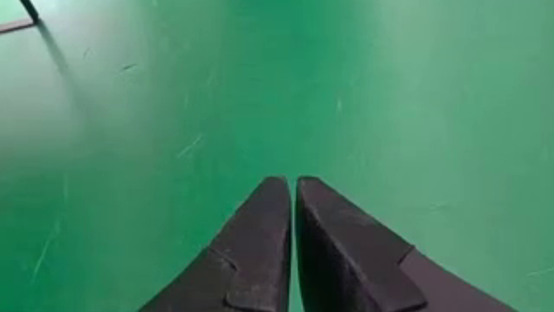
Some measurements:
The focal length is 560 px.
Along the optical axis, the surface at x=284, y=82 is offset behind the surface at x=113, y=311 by 74 millimeters.
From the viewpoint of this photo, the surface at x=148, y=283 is 261 millimeters away.
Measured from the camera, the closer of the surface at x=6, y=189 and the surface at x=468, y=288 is the surface at x=468, y=288.
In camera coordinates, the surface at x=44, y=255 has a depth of 285 millimeters.
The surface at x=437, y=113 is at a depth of 288 millimeters.
